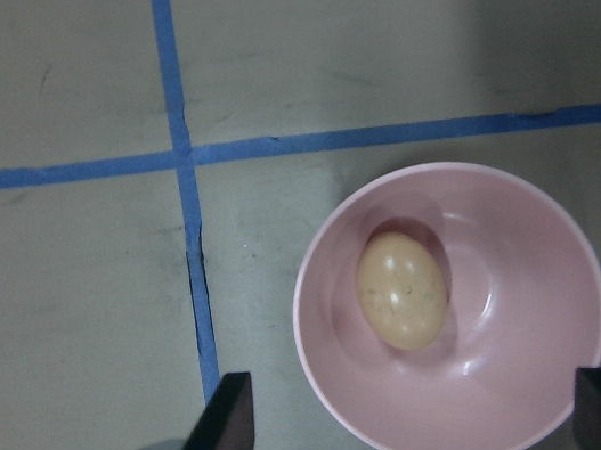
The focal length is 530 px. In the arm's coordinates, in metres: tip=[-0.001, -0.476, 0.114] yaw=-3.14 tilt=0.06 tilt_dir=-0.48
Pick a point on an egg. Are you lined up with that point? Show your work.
Egg: pixel (401, 287)
Where the gripper would land: (404, 303)
Error right in the image ≈ -0.001 m
Error up in the image ≈ 0.007 m
Image right, in the arm's axes = (cos(yaw), sin(yaw)) = (cos(-3.14), sin(-3.14)) = (-1.000, -0.002)
Image up, in the arm's axes = (-sin(yaw), cos(yaw)) = (0.002, -1.000)
Move = error right × image right + error up × image up = -0.001 × (-1.000, -0.002) + 0.007 × (0.002, -1.000) = (0.001, -0.007) m
New position = tip + move = (-0.001, -0.476) + (0.001, -0.007) = (0.000, -0.483) m
Distance to move = √(0.001² + (-0.007)²) = 0.007 m
Lined up (within 0.02 m)? 0.007 < 0.02, so yes
